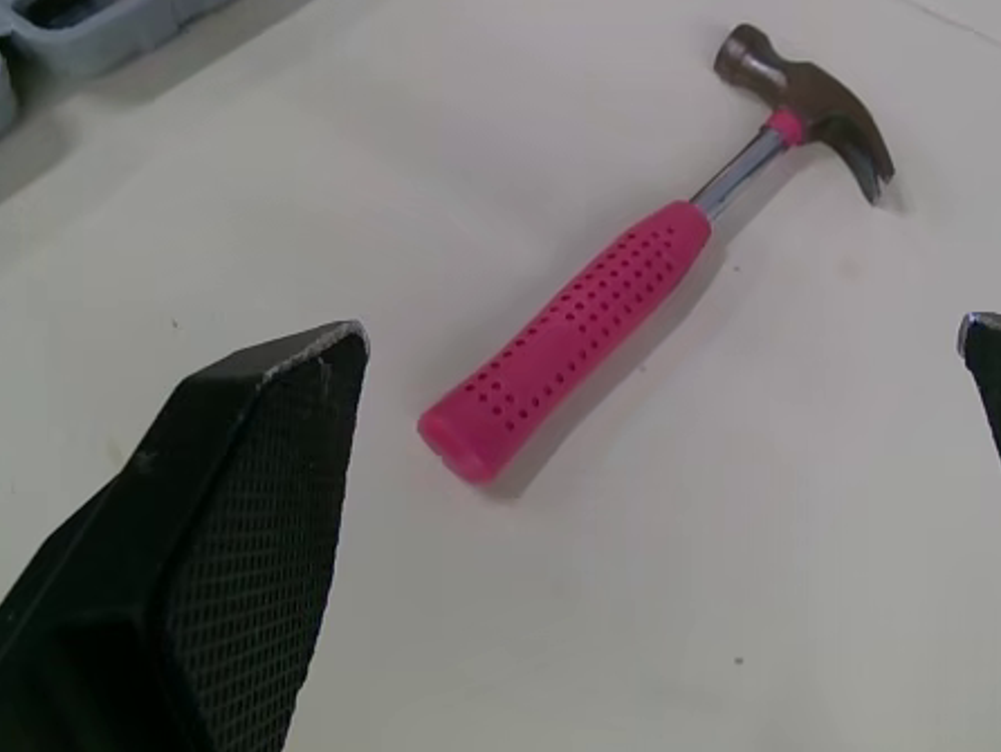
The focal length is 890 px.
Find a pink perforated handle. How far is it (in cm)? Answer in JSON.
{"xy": [488, 416], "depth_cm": 21.4}
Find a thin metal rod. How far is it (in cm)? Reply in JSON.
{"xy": [768, 147], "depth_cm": 27.8}
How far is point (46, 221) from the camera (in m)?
0.245
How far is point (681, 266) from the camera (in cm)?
24.9
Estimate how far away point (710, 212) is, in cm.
26.6
